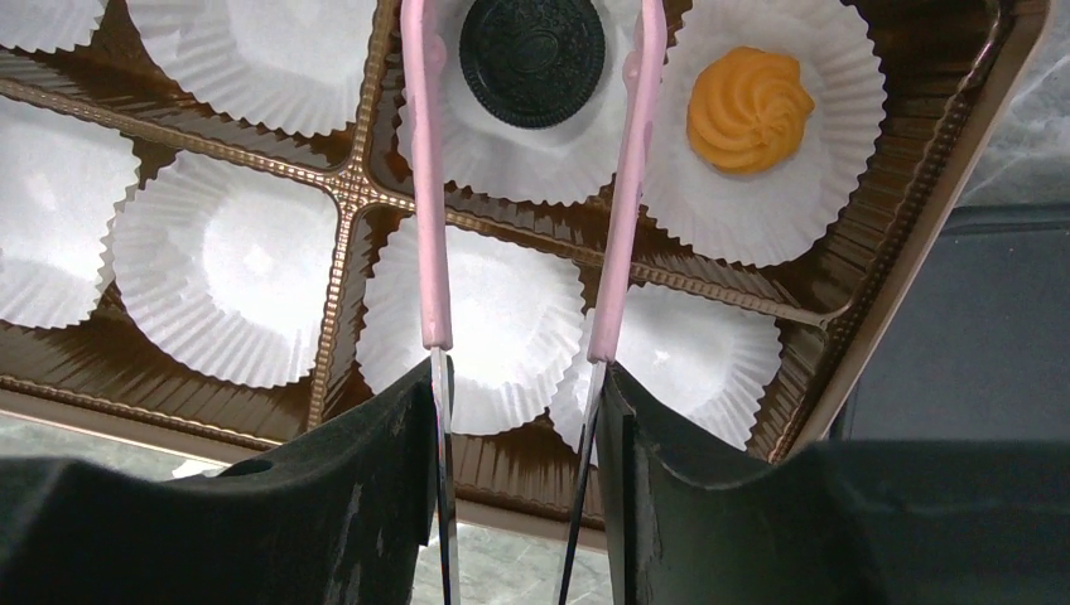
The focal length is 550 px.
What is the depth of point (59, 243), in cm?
20.2
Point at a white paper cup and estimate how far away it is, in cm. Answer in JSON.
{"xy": [240, 284], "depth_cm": 21.2}
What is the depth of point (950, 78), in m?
0.15
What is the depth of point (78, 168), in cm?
19.3
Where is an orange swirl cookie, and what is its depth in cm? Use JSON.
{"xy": [747, 109], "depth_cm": 17.7}
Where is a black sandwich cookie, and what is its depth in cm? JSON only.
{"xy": [531, 61], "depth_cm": 17.6}
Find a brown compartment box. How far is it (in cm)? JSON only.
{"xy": [343, 187], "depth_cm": 15.4}
